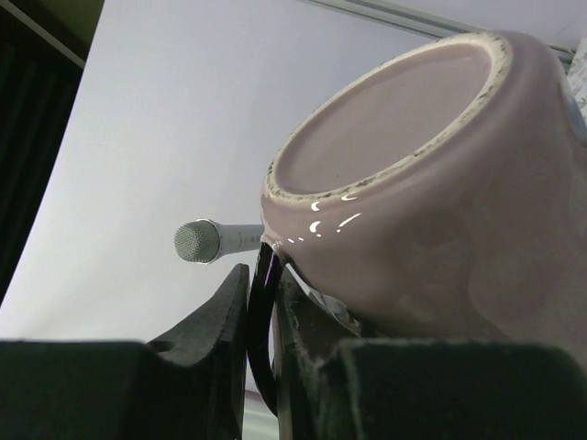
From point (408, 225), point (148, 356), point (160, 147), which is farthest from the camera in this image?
point (160, 147)

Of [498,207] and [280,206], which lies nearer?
[498,207]

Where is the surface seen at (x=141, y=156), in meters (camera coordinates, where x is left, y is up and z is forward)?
(0.323, 0.135, 0.819)

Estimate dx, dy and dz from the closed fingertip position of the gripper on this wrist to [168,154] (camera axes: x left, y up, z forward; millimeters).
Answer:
(252, 158, 668)

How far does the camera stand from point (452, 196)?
8.7 cm

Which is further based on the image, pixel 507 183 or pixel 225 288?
pixel 225 288

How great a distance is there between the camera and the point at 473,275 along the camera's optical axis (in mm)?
96

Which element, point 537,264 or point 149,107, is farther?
point 149,107

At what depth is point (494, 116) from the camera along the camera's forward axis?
88mm

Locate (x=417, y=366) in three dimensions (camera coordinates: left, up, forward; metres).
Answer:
(-0.010, -0.012, 0.033)

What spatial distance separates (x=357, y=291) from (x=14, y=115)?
8.974 feet

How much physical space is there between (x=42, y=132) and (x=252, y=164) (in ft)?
7.03

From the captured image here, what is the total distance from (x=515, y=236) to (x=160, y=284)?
0.80 meters

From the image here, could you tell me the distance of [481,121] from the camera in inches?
3.50

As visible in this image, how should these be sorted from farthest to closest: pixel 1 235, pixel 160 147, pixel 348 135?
1. pixel 1 235
2. pixel 160 147
3. pixel 348 135

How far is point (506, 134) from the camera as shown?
0.09 meters

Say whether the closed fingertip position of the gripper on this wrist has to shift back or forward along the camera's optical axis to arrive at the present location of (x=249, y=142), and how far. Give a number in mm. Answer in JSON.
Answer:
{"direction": "forward", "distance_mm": 662}

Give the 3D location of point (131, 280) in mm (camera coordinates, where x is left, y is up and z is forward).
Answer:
(342, -128, 809)

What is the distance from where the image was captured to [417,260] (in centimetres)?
9.1

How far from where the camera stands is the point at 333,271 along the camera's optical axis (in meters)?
0.10

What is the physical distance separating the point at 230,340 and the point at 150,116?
834mm

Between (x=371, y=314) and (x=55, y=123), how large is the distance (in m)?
2.74

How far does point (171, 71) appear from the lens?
32.44 inches

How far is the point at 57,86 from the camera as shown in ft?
7.68

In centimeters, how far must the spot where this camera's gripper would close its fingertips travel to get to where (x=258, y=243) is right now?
34.6

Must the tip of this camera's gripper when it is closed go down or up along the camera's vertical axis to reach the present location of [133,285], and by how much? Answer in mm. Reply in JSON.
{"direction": "down", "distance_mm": 118}

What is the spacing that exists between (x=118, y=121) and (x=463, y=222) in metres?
0.87
